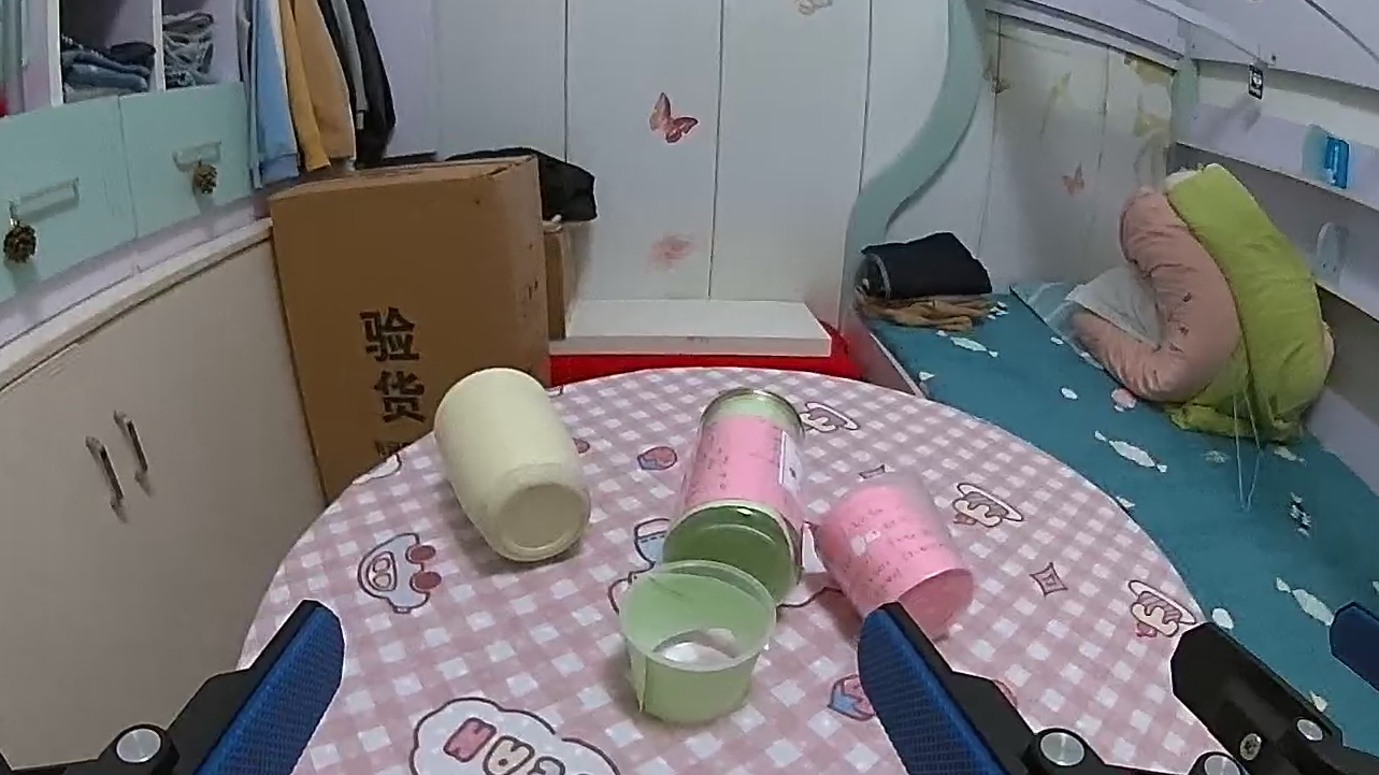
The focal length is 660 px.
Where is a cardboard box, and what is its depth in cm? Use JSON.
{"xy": [418, 334], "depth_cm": 112.0}
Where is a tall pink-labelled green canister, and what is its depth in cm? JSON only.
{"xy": [741, 490], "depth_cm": 30.4}
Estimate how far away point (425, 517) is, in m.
0.403
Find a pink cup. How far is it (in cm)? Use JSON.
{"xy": [893, 555], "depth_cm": 27.9}
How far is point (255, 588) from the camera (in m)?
1.046
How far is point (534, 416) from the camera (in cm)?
37.2
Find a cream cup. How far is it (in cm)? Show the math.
Location: (512, 477)
Edge pixels: (454, 495), (571, 436)
Size in the image = sqrt((571 - 454)^2 + (495 - 436)^2) = 131 px
Actual size ≈ 7.2 cm
Depth = focal length * actual size / size in the image = 660 * 7.2 / 131 = 36.3 cm
